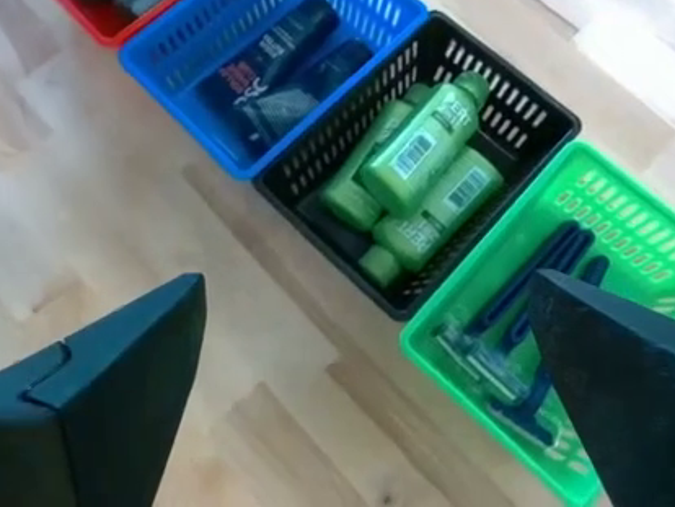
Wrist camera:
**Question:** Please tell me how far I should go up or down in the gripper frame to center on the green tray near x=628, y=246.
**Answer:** The TCP, moving up or down in the end effector's frame to center on the green tray near x=628, y=246, needs to go 7.1 centimetres down.

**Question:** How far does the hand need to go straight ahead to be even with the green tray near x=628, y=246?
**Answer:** Along the tool axis, the green tray near x=628, y=246 sits beyond the tool tip by 18.9 centimetres.

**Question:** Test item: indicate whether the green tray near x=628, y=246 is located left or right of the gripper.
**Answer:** With the gripper as reference, the green tray near x=628, y=246 sits to the right.

